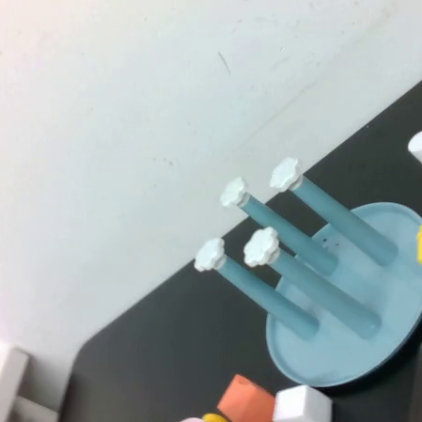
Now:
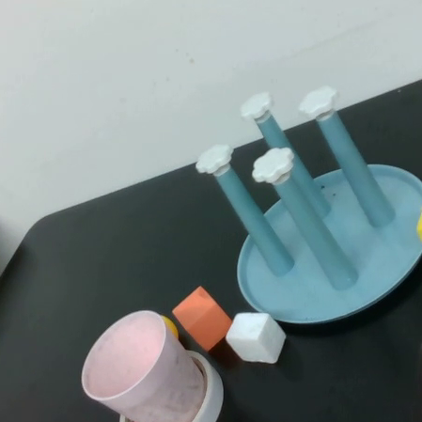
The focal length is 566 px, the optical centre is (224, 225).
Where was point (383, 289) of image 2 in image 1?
[408, 326]
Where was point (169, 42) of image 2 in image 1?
[144, 153]
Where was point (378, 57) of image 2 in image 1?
[336, 104]
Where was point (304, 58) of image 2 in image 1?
[268, 127]
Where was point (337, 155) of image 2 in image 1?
[320, 213]
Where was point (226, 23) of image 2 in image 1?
[188, 120]
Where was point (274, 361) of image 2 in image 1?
out of view
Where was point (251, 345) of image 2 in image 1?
[299, 421]
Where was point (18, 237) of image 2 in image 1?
[64, 369]
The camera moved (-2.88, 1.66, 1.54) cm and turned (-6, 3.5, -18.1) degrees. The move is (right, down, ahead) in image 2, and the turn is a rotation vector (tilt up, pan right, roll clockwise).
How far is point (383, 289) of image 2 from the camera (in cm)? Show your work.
In image 1: (408, 326)
Lens distortion: small
With the camera's turn undone = (408, 326) rotated by (6, -3.5, 18.1) degrees = (338, 310)
Shift in x = 338 − 383 = -45 px
Pixels from centre = 338 − 224 = 114 px
Depth = (focal length × move right − pixels from centre × move ahead) / shift = (566 × (-2.88) − 114 × 1.54) / (-45) = (-1630.08 − 175.56) / (-45) = -1805.64 / (-45) = 40.1 cm
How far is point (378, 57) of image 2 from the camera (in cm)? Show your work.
In image 1: (336, 104)
Lens distortion: small
With the camera's turn undone = (336, 104) rotated by (6, -3.5, 18.1) degrees = (345, 80)
Shift in x = 345 − 378 = -33 px
Pixels from centre = 345 − 224 = 121 px
Depth = (focal length × move right − pixels from centre × move ahead) / shift = (566 × (-2.88) − 121 × 1.54) / (-33) = (-1630.08 − 186.34) / (-33) = -1816.42 / (-33) = 55.0 cm
